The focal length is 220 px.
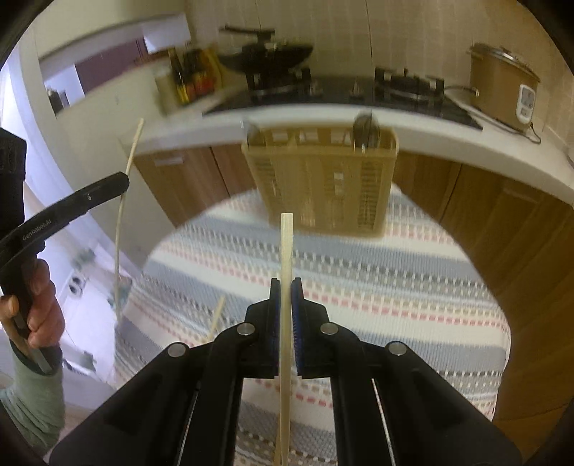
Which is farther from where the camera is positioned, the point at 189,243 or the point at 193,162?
the point at 193,162

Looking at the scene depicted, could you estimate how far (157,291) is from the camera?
32.6cm

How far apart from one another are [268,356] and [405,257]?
27.5cm

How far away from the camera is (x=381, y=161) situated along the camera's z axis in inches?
8.24

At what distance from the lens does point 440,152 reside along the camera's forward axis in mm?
324

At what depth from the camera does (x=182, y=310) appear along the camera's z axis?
11.66 inches

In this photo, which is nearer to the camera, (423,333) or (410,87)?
(423,333)

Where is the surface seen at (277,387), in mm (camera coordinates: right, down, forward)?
(-10, 177, 209)

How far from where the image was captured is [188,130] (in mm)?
477

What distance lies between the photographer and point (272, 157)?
0.25 meters

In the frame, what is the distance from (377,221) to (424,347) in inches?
7.02

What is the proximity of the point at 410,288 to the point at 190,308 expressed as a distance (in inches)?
12.34

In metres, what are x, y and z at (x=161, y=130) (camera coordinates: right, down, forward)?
(-0.388, -0.320, 0.553)

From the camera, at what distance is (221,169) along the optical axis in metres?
0.57

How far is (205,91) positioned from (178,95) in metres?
0.18

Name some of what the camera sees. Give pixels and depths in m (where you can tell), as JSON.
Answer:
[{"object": "striped mat", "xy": [394, 287], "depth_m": 0.258}, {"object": "brown rice cooker", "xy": [502, 86]}, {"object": "white counter", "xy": [448, 143], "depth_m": 0.304}, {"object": "spoon", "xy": [365, 131], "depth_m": 0.240}, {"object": "basket", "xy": [322, 186], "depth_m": 0.264}]

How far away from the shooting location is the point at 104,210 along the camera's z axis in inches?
22.17

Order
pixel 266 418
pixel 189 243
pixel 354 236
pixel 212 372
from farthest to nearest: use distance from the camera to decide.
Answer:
pixel 189 243
pixel 354 236
pixel 266 418
pixel 212 372
